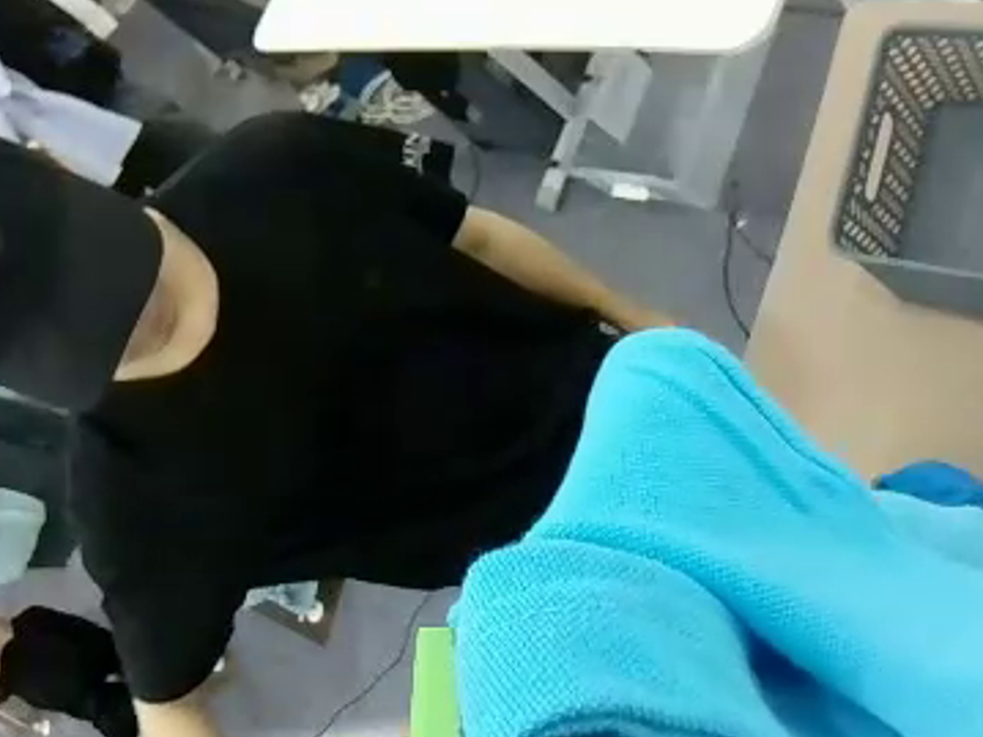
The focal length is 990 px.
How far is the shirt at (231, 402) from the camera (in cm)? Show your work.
True span ≈ 45.2 cm
Edges: (75, 466), (516, 286)
Span in pixels = sqrt((516 - 75)^2 + (466 - 286)^2) = 476 px
Depth = focal length * true span / span in pixels = 990 * 45.2 / 476 = 94.0 cm
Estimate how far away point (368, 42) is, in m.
1.597
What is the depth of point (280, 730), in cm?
253.0
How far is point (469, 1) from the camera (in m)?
1.439
